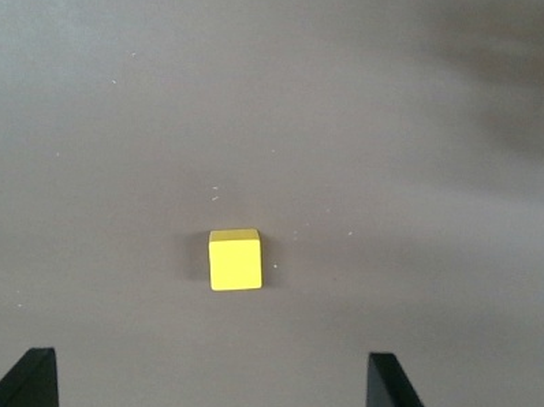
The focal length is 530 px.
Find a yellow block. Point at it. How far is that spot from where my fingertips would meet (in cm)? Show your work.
Where the fingertips would meet: at (217, 365), depth ≈ 16.4 cm
Yellow block: at (235, 249), depth ≈ 51.9 cm
Forward = object depth - fingertip depth = 51.9 - 16.4 = 35.5 cm
Right of the fingertips ≈ -0.5 cm
Down from the fingertips ≈ 1.5 cm
Distance = √(forward² + right² + down²) = √(35.5² + (-0.5)² + 1.5²) = 35.5 cm
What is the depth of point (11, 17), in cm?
53.6
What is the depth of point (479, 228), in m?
0.57
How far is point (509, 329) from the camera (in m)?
0.58
